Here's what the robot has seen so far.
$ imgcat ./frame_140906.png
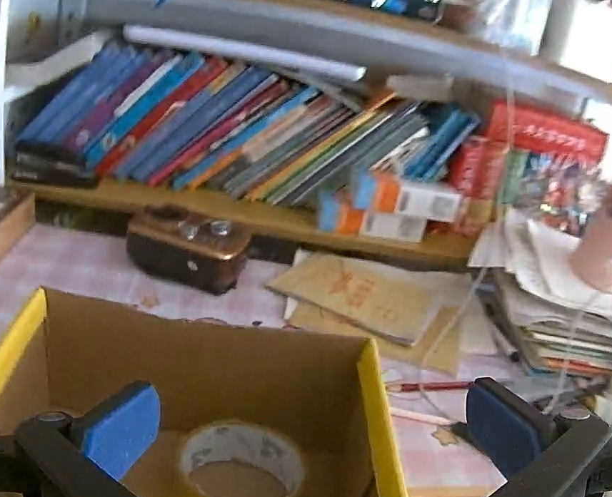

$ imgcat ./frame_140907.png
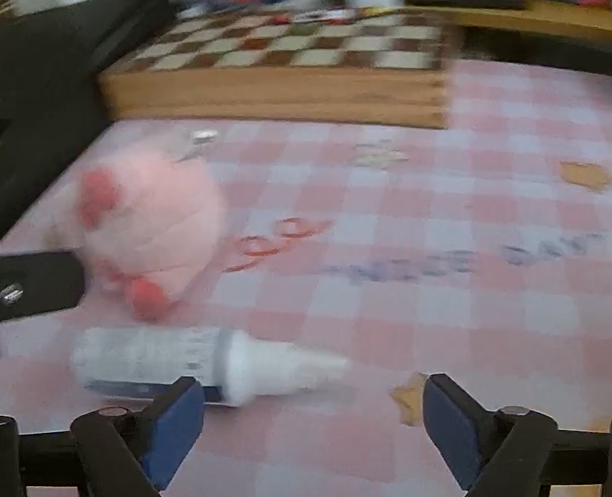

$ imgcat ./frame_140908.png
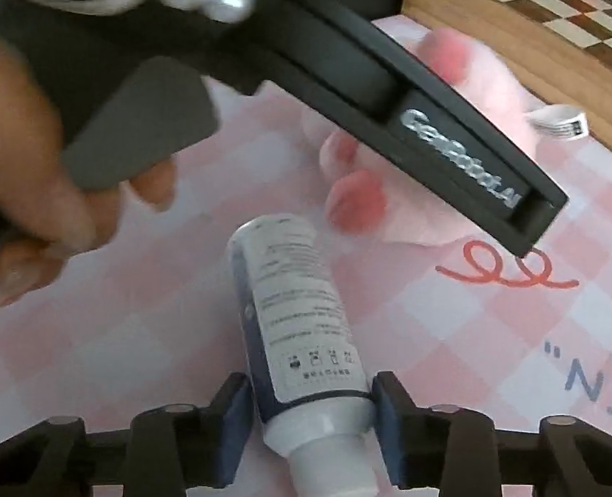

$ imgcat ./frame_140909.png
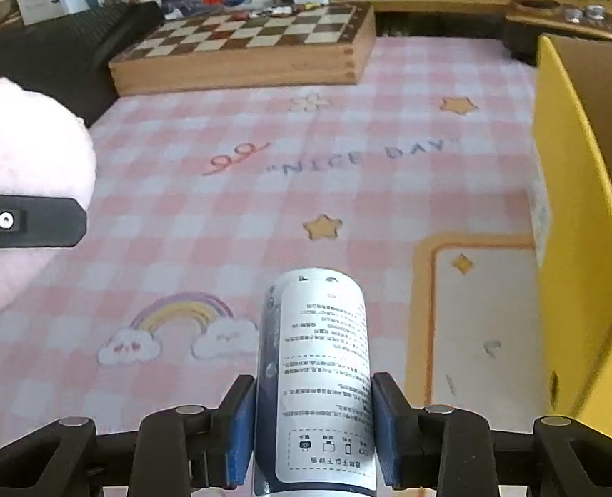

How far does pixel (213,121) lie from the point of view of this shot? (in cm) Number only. 50.1
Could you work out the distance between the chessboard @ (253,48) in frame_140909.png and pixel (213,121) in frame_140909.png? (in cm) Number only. 9.0
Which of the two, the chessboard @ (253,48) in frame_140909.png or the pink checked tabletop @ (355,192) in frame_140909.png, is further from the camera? chessboard
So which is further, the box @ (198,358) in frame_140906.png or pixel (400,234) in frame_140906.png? pixel (400,234) in frame_140906.png
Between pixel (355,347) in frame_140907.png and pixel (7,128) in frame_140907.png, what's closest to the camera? pixel (355,347) in frame_140907.png
